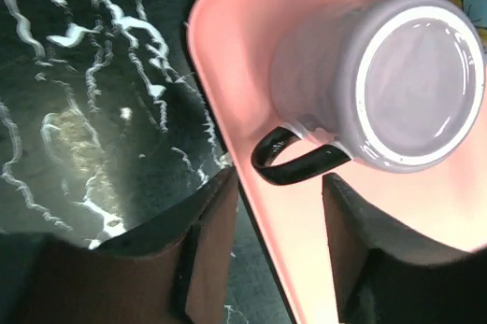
the mug seen at x=379, y=78 physical width (centimetres): 7
proximity winner the pink tray vs the handle: handle
true length of the mug seen at x=379, y=78 (centimetres): 11
the mug seen at x=379, y=78 observed depth (centimetres): 15
